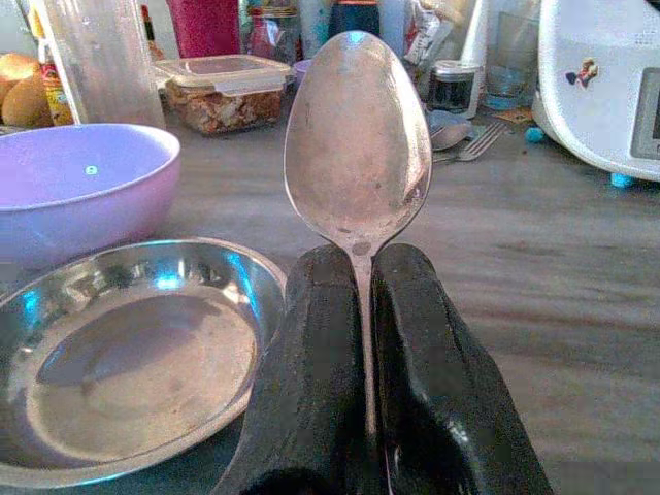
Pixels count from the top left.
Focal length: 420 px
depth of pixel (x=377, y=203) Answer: Approx. 120 millimetres
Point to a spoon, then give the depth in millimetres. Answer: (x=358, y=145), 124 millimetres
